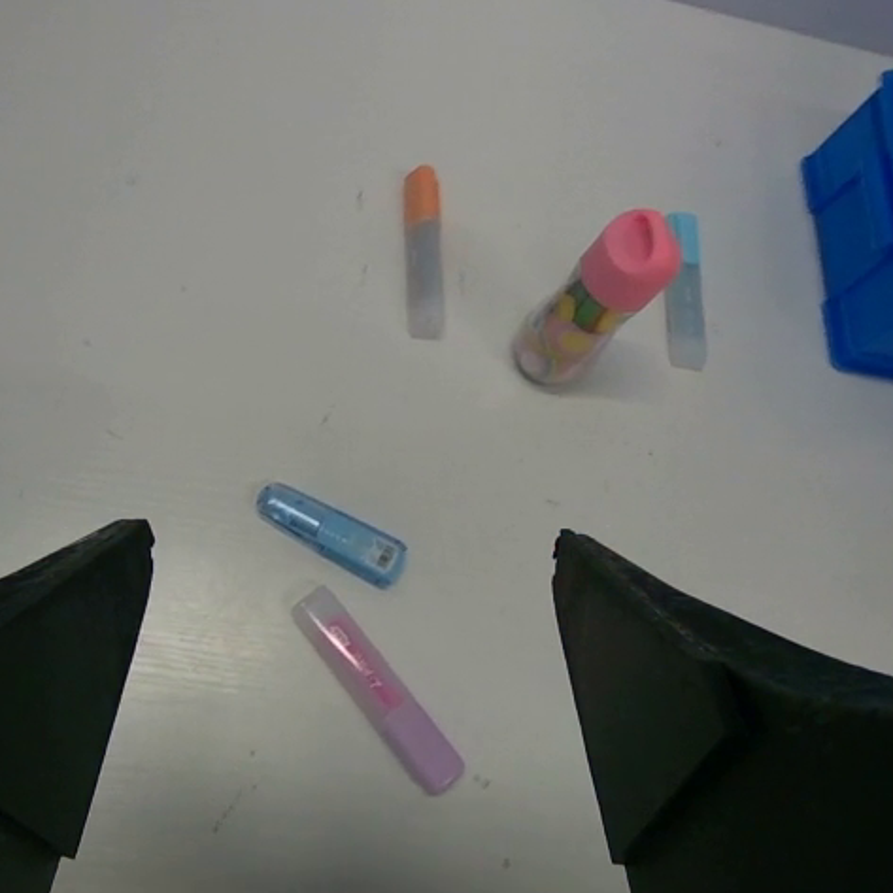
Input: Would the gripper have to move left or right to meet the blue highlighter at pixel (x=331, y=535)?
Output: left
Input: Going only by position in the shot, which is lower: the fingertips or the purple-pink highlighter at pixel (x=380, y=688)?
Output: the purple-pink highlighter at pixel (x=380, y=688)
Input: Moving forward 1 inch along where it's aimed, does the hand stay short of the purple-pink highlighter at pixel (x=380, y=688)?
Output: yes
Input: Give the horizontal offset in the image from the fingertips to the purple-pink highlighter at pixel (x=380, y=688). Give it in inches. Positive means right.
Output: 0.3
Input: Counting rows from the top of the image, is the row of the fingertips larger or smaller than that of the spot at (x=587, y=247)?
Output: larger
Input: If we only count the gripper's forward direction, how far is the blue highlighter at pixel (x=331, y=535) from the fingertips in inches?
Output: 5.4
